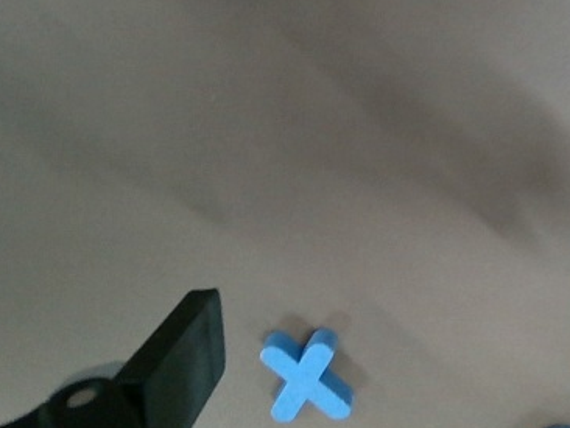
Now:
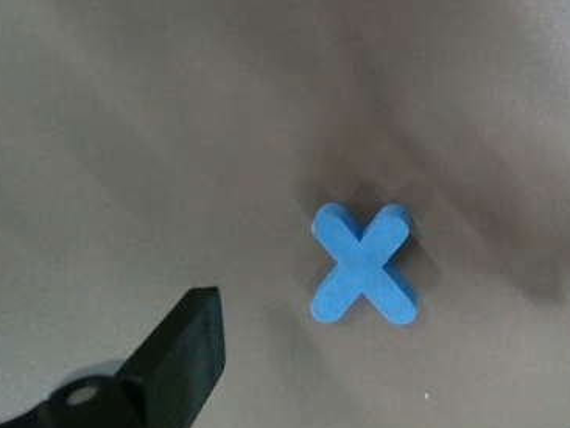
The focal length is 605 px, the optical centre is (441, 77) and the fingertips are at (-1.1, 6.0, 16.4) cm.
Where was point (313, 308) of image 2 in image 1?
[273, 413]
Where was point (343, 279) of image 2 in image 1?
[291, 390]
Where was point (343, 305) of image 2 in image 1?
[294, 409]
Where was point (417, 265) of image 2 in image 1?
[347, 372]
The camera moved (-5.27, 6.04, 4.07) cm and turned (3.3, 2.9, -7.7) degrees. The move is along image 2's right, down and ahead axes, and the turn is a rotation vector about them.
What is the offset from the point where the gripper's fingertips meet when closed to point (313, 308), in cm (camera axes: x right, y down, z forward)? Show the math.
Match in image 1: (273, 413)
Lens distortion: small
Without the rotation = (273, 413) rotated by (-3.3, -2.9, 7.7) degrees = (185, 437)
Shift in y = 437 − 308 = 129 px
Pixels from centre = 437 − 77 = 360 px
Depth = (focal length × move down − pixels from centre × move ahead) ÷ shift = (605 × 6.04 − 360 × 4.07) ÷ 129 = (3654.2 − 1465.2) ÷ 129 = 2189 ÷ 129 = 17.0 cm
Right of the camera = (x − centre x) × depth ÷ focal length = (313 − 441) × 17.0 ÷ 605 = -3.6 cm
Down from the camera = (y − centre y) × depth ÷ focal length = (308 − 77) × 17.0 ÷ 605 = 6.5 cm
Offset = (right, down, depth) − fingertips = (-3.6, 6.5, 17.0) − (-1.1, 6.0, 16.4) = (-2.5, 0.5, 0.6) cm
Would closing now pinch that exact spot? maybe
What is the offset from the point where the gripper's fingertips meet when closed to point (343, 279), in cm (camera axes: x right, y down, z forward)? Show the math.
Match in image 1: (291, 390)
Lens distortion: small
Without the rotation = (291, 390) rotated by (-3.3, -2.9, 7.7) degrees = (208, 415)
Shift in y = 415 − 279 = 136 px
Pixels from centre = 415 − 77 = 338 px
Depth = (focal length × move down − pixels from centre × move ahead) ÷ shift = (605 × 6.04 − 338 × 4.07) ÷ 136 = (3654.2 − 1375.66) ÷ 136 = 2278.54 ÷ 136 = 16.8 cm
Right of the camera = (x − centre x) × depth ÷ focal length = (343 − 441) × 16.8 ÷ 605 = -2.7 cm
Down from the camera = (y − centre y) × depth ÷ focal length = (279 − 77) × 16.8 ÷ 605 = 5.6 cm
Offset = (right, down, depth) − fingertips = (-2.7, 5.6, 16.8) − (-1.1, 6.0, 16.4) = (-1.6, -0.4, 0.4) cm
Would closing now pinch that exact spot? yes
